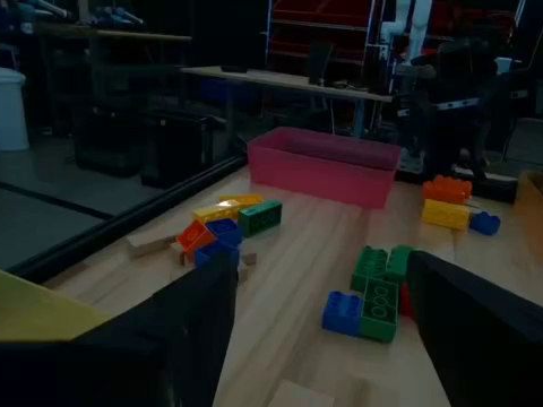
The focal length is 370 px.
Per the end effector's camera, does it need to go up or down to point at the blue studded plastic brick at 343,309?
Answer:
For the jaws to point directly at the blue studded plastic brick at 343,309, the camera frame direction is down.
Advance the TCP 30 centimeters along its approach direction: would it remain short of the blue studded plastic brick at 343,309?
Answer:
No.
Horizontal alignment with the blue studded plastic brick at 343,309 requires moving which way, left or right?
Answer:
For alignment with the blue studded plastic brick at 343,309, the direction of travel is right.
